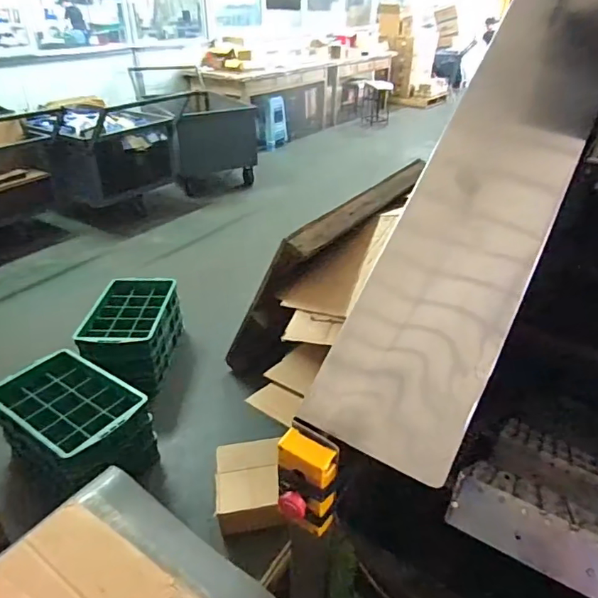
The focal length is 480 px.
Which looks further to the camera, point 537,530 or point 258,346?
point 258,346

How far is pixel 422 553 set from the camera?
710 mm

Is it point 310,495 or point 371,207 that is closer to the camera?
point 310,495

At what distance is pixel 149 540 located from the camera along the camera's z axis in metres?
0.638

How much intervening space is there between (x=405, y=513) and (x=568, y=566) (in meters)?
0.222

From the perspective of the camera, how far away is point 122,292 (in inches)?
88.86

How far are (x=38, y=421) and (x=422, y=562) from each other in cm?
133.2

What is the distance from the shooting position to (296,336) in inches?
63.21

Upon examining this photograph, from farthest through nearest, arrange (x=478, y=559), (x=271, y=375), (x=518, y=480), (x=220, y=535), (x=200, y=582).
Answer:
(x=271, y=375), (x=220, y=535), (x=518, y=480), (x=478, y=559), (x=200, y=582)

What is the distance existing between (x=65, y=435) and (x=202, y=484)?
0.471 metres

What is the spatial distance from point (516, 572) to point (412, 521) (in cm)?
15.0

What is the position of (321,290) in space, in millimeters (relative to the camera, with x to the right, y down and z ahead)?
(79, -31, 1687)

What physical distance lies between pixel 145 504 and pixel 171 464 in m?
1.099

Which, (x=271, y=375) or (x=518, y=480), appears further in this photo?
(x=271, y=375)

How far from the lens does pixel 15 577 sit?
0.582 meters

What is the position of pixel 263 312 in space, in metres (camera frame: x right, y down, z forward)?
(-0.137, 0.051, 1.867)

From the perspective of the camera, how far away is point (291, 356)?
1747 mm

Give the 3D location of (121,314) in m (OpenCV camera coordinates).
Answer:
(-0.778, 0.067, 2.107)

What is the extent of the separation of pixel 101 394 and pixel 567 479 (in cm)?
144.6

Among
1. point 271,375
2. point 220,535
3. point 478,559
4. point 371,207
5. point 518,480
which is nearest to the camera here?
point 478,559

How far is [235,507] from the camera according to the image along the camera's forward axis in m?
1.509

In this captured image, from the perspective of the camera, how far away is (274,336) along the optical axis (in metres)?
1.876

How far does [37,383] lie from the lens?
1.693 meters
